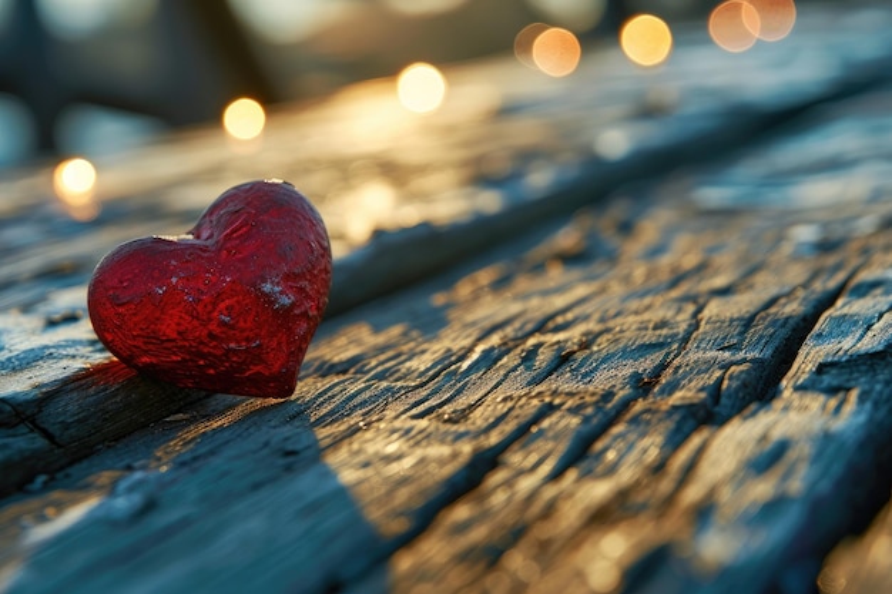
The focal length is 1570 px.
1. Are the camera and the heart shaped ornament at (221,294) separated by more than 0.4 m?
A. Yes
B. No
B. No
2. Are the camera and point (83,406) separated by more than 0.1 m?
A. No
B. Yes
B. Yes
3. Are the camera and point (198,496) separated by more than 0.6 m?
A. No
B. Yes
A. No
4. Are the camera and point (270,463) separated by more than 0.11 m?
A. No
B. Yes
B. Yes
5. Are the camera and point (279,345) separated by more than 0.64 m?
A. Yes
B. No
B. No
